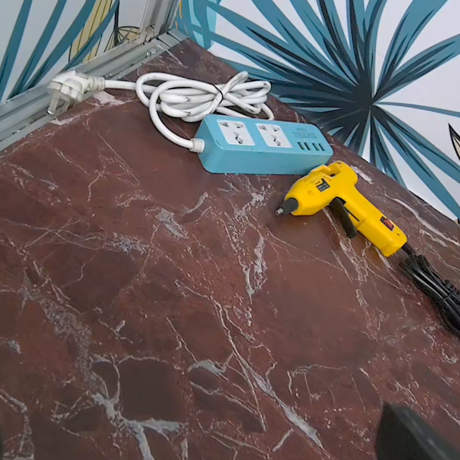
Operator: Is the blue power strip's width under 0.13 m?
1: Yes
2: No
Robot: 1: Yes
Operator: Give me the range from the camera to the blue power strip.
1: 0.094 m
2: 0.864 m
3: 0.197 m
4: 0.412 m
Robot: 4: 0.412 m
